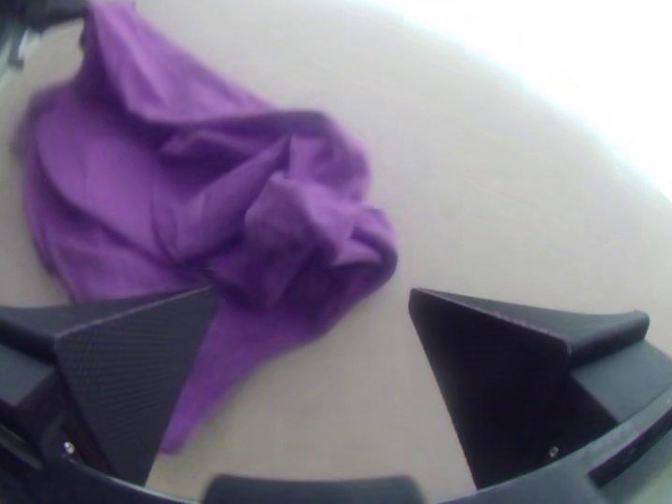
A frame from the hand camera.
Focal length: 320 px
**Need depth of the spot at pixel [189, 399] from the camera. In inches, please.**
Close to 7.7 inches.

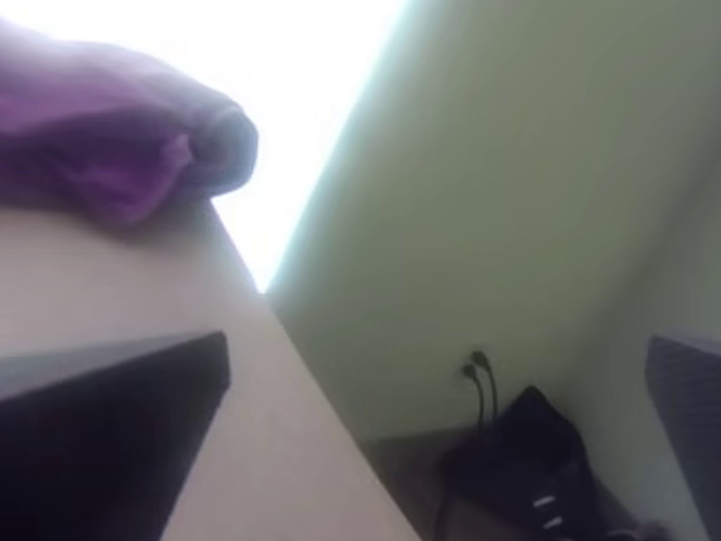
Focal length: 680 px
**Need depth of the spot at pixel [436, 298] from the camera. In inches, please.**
Close to 46.2 inches.

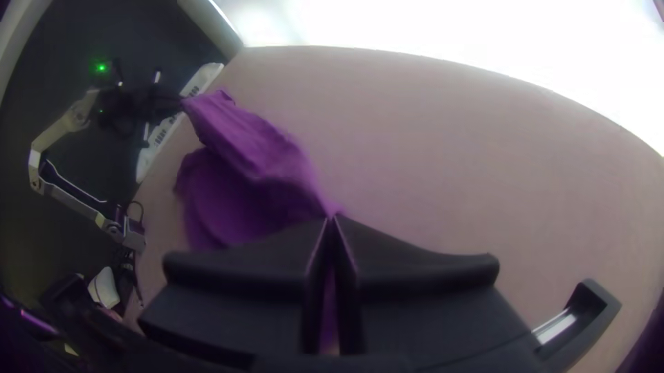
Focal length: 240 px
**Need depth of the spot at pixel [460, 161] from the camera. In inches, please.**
Close to 9.2 inches.

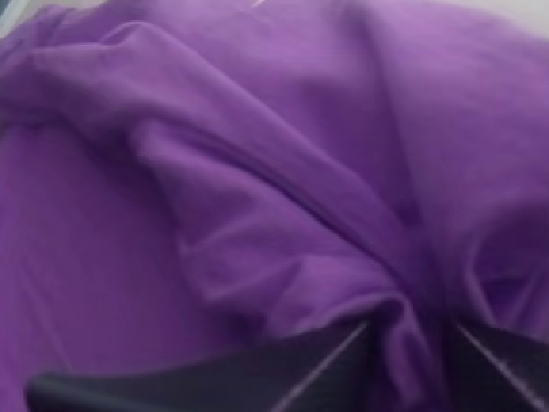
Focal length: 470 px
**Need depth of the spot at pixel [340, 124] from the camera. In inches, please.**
Close to 5.9 inches.

